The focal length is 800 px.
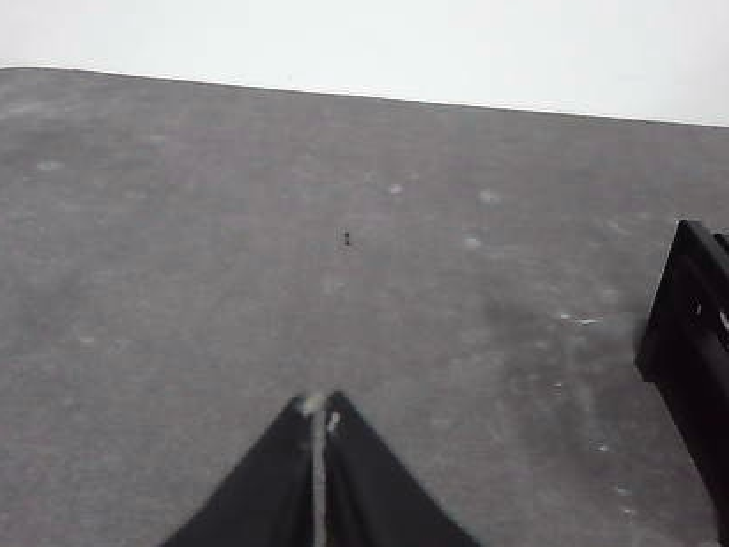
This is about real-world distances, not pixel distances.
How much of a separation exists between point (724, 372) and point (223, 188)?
13.01 inches

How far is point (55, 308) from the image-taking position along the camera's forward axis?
397mm

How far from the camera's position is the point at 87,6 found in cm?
70.0

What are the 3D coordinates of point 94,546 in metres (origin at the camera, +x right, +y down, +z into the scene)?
(-0.092, 0.093, 0.277)

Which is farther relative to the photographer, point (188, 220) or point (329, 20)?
point (329, 20)

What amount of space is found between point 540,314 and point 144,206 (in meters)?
0.253

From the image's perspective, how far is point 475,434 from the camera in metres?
0.346

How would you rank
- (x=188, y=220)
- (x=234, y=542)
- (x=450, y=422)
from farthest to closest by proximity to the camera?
(x=188, y=220)
(x=450, y=422)
(x=234, y=542)

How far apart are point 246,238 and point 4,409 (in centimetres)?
18.5

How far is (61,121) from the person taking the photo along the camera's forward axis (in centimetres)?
62.4

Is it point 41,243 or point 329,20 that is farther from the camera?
point 329,20

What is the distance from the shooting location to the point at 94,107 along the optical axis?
660mm

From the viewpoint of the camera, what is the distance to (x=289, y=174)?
56.8cm

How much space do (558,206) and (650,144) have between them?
177 millimetres

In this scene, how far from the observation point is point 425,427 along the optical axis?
1.136ft

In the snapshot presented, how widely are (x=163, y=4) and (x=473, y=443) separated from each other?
525mm

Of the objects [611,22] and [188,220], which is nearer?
[188,220]

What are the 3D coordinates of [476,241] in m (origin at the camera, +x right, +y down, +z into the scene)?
(0.070, -0.020, 0.503)

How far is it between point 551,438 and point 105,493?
18.2 centimetres

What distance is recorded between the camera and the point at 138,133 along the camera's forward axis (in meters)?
0.614

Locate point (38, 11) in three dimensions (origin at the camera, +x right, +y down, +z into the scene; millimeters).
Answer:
(-295, -237, 702)

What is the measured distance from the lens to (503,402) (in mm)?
366

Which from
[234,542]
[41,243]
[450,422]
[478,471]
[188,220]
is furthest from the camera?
[188,220]
